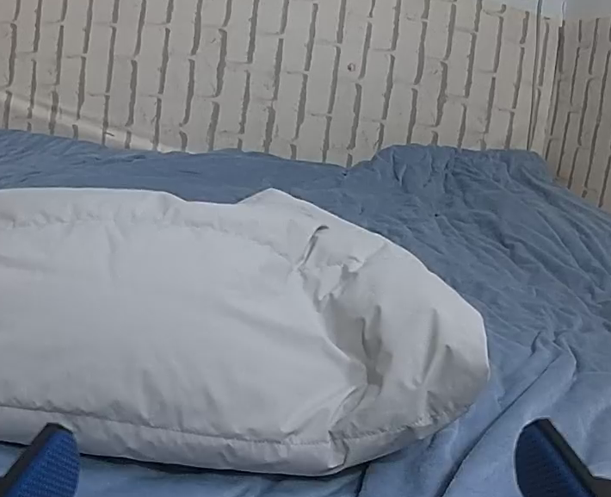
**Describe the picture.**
A puffy white fabric item lies on a rumpled blue cover in front of a wall with a brick pattern, with two dark blue gripper tips at the bottom corners.

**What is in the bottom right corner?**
a dark blue gripper fingertip

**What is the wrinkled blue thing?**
It is a soft fabric cover, like a blanket or bedspread.

**Answer this for the image: point x=365, y=388 closer to the camera than point x=188, y=171? Return a boolean.**
True

**From this vantage point, how far off is point x=158, y=268 (inches)? Tell me briefly.**
Close to 14.6 inches.

**Is the distance from the camera to point x=38, y=117 smaller than the distance from the camera to the point at x=145, y=330? Return a boolean.**
False

